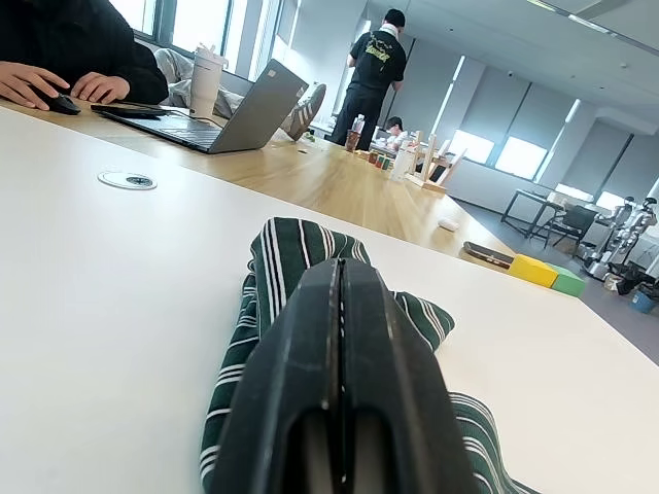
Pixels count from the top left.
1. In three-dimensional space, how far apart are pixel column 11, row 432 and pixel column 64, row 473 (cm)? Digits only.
2.9
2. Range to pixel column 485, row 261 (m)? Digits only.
0.645
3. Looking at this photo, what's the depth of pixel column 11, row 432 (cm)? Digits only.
12.2
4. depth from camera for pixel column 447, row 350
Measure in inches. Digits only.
11.1
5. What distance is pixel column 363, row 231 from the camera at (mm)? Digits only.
495
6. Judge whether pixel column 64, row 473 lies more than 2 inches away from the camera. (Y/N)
Y
